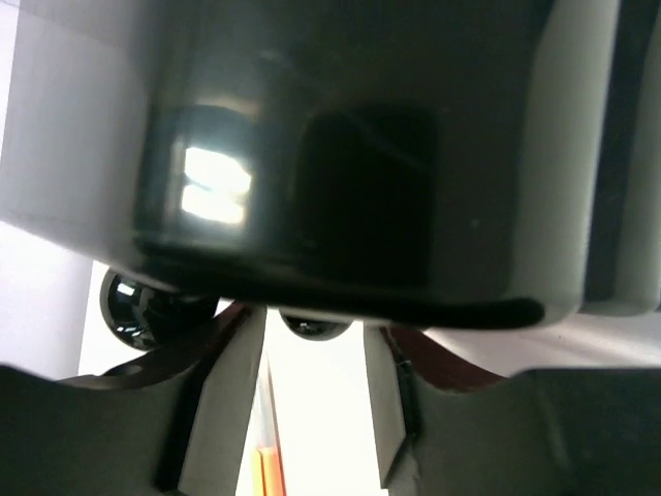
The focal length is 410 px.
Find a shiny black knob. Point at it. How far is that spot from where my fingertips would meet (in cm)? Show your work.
Where the fingertips would meet: pixel (313, 299), depth ≈ 14.9 cm
Shiny black knob: pixel (148, 317), depth ≈ 10.3 cm
Ahead = object depth - fingertip depth = 10.3 - 14.9 = -4.6 cm
Right of the fingertips ≈ -4.1 cm
Down from the fingertips ≈ 0.0 cm
Distance = sqrt(ahead^2 + right^2 + down^2) = sqrt((-4.6)^2 + (-4.1)^2 + 0.0^2) = 6.2 cm
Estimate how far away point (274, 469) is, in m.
0.294
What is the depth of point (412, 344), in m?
0.094
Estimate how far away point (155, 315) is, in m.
0.104
